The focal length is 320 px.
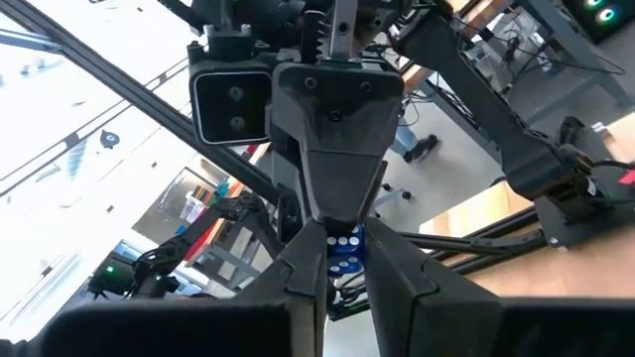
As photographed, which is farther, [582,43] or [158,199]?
[158,199]

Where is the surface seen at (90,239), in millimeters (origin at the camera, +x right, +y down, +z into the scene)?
(-2628, 729, 3713)

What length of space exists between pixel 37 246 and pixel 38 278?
338 millimetres

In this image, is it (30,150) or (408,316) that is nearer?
(408,316)

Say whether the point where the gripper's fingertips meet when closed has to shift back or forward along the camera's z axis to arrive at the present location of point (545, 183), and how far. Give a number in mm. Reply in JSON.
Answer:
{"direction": "forward", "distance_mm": 335}

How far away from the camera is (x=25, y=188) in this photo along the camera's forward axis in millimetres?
3296

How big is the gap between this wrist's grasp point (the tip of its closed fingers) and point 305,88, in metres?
0.071

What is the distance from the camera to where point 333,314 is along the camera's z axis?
85.9cm

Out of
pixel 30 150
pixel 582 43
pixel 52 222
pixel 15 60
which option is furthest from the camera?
pixel 52 222

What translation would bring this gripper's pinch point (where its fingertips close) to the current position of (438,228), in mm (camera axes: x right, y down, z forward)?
(278, 104, 652)

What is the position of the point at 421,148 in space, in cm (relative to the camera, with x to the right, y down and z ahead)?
(90.8, -25.0, 278.1)

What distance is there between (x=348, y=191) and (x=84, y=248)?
451.4cm

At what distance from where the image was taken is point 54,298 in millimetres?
3489

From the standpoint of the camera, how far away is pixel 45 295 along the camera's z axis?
134.99 inches

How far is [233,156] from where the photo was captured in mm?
586

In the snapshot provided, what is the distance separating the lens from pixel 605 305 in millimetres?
35

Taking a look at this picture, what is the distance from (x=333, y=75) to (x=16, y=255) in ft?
14.702

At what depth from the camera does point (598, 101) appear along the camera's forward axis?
154.7 centimetres

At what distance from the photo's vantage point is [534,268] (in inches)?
20.10

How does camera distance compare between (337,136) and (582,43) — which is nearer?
(337,136)

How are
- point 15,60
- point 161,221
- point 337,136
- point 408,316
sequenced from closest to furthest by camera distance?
point 408,316, point 337,136, point 15,60, point 161,221

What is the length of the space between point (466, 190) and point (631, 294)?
1750 millimetres

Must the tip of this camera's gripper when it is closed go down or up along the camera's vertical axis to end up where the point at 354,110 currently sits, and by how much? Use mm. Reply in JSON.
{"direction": "up", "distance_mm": 48}

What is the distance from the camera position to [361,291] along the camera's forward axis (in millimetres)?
834

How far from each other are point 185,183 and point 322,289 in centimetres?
453.5

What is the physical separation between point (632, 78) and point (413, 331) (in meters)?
2.133

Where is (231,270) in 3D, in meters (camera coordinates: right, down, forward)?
(-0.948, 1.044, 3.595)
